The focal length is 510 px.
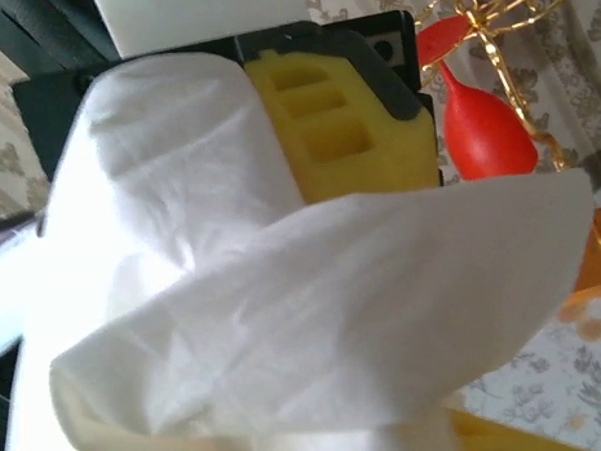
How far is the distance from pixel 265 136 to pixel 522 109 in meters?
0.444

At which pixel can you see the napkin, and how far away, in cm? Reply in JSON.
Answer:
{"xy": [330, 303], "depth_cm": 5.3}

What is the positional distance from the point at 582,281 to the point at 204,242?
0.585 metres

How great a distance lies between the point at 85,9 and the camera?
0.563ft

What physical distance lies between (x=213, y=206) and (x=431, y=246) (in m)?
0.028

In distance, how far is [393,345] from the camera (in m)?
0.052

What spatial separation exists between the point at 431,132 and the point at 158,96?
0.046 meters

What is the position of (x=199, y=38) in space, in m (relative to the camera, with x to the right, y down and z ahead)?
(-0.026, -0.048, 0.131)

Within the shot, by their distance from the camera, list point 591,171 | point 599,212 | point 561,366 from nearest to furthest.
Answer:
point 561,366, point 599,212, point 591,171

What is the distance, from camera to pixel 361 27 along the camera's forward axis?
137 millimetres

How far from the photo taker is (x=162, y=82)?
9.1 cm

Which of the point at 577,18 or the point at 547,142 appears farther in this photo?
the point at 577,18

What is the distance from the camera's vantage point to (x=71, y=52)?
0.588ft

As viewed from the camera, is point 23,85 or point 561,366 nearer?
point 23,85

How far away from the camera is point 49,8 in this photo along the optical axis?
172 mm

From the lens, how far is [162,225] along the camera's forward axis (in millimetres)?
65

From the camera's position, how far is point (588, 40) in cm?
62.2

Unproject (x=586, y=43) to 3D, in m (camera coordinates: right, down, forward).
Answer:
(0.361, -0.230, 0.623)
